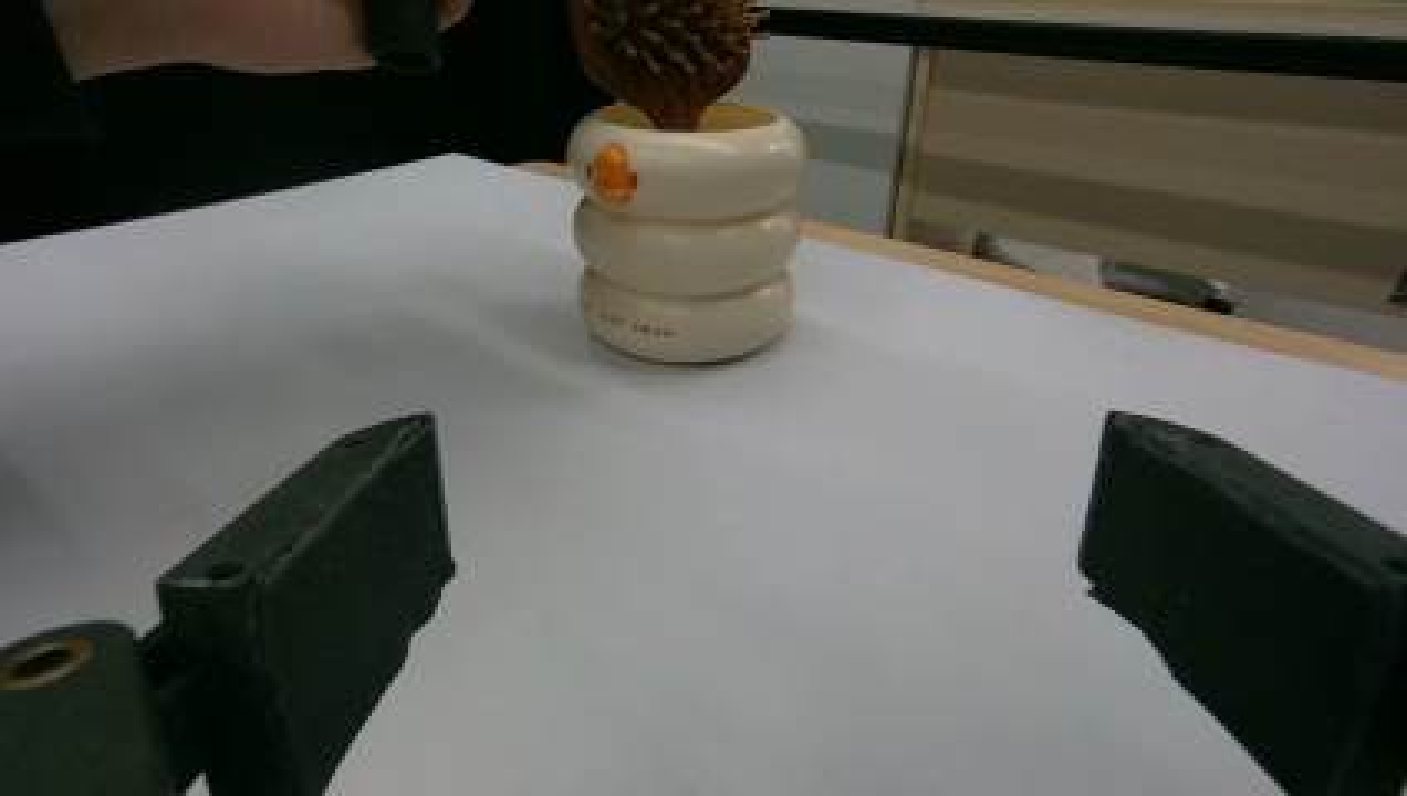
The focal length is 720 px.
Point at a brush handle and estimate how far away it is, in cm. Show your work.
Position in the image: (393, 38)
Edges: (366, 36), (439, 36)
Span in pixels = 439 - 366 = 73 px
Real span ≈ 2.6 cm
Distance from the camera = focal length * real span / span in pixels = 720 * 2.6 / 73 = 25.6 cm
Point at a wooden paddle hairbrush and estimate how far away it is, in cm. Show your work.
Position in the image: (662, 48)
Edges: (585, 64), (748, 64)
Span in pixels = 748 - 585 = 163 px
Real span ≈ 6.8 cm
Distance from the camera = focal length * real span / span in pixels = 720 * 6.8 / 163 = 30.0 cm
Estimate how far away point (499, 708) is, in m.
0.175
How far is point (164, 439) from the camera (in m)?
0.268
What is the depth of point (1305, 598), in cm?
6.6
